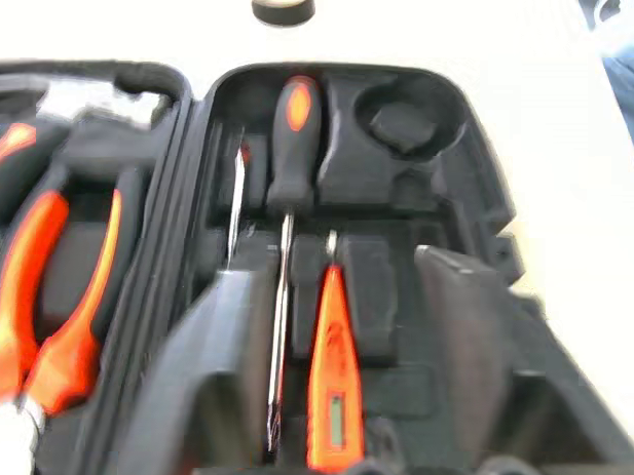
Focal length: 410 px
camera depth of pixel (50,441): 0.129 m.
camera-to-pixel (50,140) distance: 0.194 m.
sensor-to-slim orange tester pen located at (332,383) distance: 0.139 m.
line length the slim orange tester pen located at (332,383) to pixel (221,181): 0.108 m.
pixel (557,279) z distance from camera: 0.191 m.
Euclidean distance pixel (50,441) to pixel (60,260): 0.071 m.
